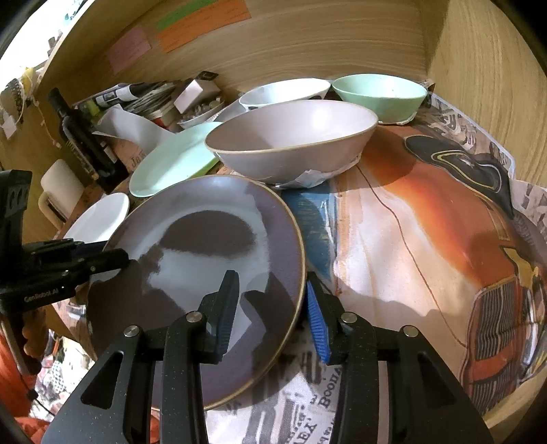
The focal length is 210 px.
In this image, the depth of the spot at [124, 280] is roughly 15.9 cm.
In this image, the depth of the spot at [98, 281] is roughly 14.9 cm.
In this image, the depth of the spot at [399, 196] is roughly 13.8 cm.
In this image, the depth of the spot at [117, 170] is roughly 34.7 cm.
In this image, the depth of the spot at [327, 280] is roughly 11.7 cm.
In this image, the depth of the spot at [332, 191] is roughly 17.0 cm.
